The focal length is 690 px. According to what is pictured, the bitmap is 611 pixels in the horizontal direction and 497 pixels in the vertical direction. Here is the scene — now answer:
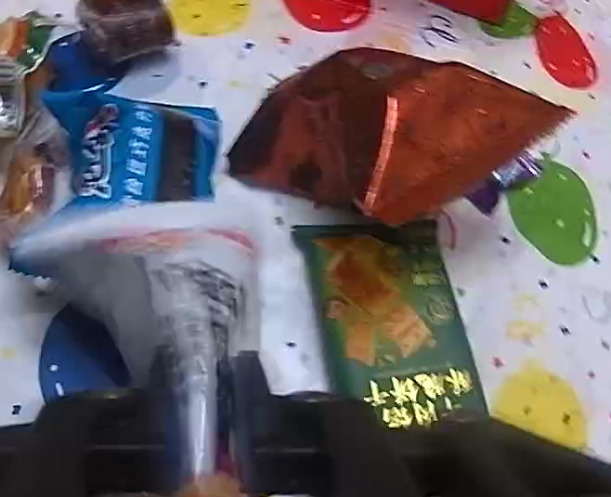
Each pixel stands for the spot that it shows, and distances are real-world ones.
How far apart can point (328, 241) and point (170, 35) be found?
0.109 m

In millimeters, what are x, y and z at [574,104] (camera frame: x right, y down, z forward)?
(133, -68, 317)

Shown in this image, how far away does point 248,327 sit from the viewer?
0.481 feet

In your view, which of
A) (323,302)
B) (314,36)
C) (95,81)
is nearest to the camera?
(323,302)

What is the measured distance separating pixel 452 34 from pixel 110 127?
0.614 feet

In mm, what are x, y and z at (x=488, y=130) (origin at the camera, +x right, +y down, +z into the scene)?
(59, -36, 212)

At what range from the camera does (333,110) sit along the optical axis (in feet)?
0.717

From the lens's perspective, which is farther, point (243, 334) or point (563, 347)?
point (563, 347)

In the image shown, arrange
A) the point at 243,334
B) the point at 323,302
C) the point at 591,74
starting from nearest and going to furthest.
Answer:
the point at 243,334 < the point at 323,302 < the point at 591,74

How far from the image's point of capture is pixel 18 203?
213 mm

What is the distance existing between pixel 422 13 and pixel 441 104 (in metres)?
0.145

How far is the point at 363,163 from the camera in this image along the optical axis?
201mm

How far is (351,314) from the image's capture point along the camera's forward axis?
0.223 metres

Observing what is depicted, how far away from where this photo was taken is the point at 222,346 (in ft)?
0.450

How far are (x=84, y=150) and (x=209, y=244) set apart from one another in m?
0.091

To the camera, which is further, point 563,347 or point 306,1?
point 306,1

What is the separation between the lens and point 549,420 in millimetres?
227

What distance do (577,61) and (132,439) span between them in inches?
12.60

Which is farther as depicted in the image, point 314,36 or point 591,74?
point 591,74

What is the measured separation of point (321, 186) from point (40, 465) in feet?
0.597

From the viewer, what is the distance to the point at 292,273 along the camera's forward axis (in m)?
0.238

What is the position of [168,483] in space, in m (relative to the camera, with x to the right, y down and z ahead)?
(-0.019, 0.035, 0.096)

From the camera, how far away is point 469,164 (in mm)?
208
